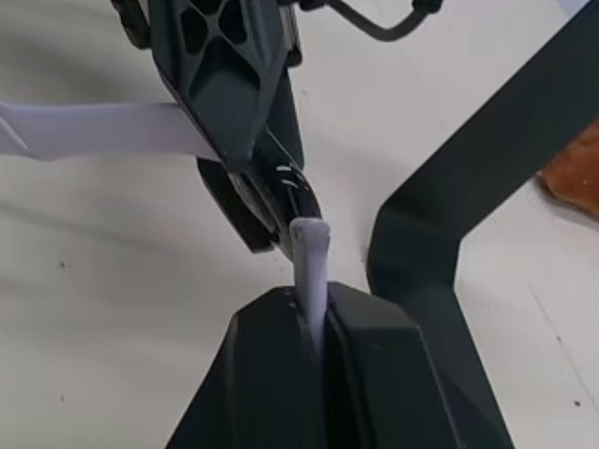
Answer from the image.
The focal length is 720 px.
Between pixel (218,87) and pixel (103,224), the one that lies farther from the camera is pixel (103,224).
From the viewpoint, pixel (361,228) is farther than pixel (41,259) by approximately 12.4 cm.
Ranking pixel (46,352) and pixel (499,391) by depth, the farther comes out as pixel (499,391).
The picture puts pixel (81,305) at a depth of 21.6 cm.
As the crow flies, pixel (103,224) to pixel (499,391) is 18.8 cm.
